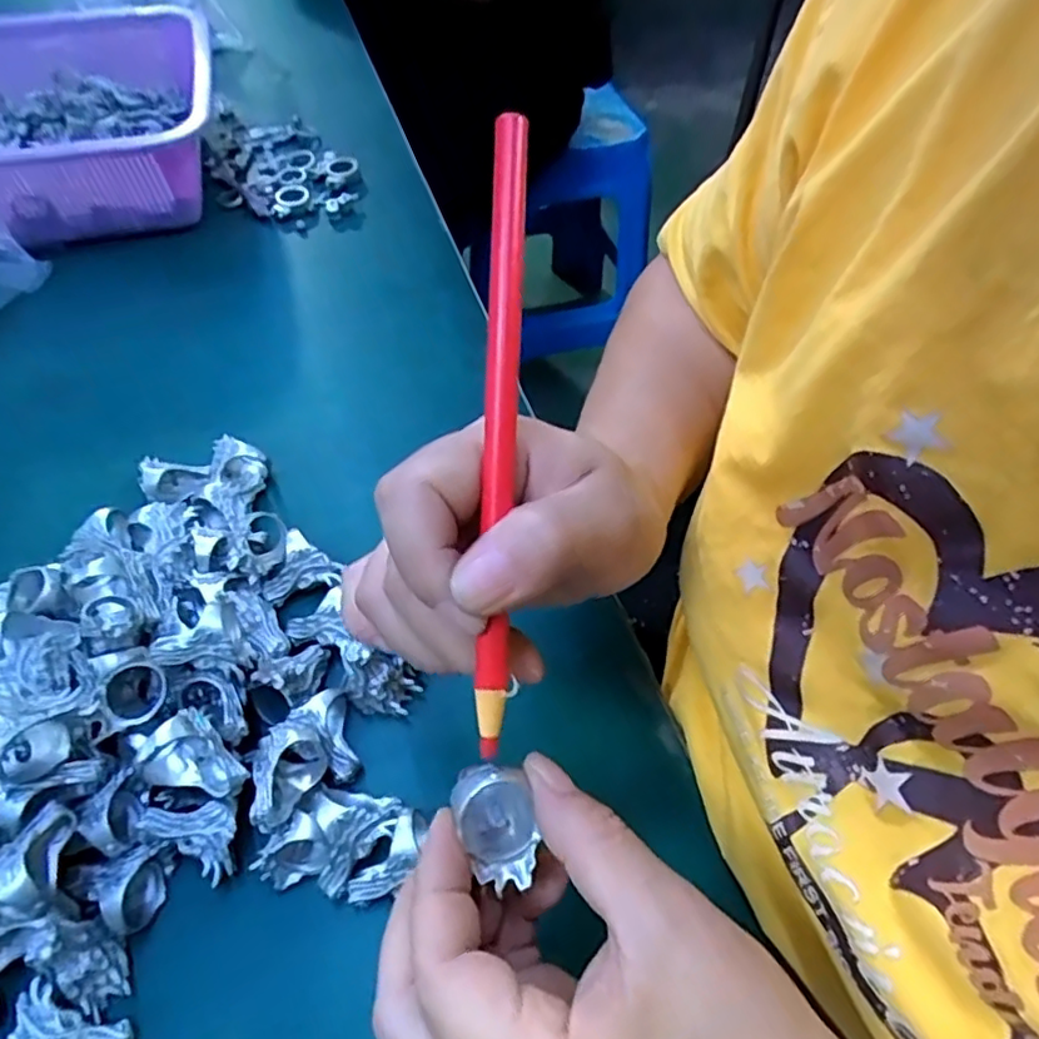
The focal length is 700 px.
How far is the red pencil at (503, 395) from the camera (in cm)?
18.6
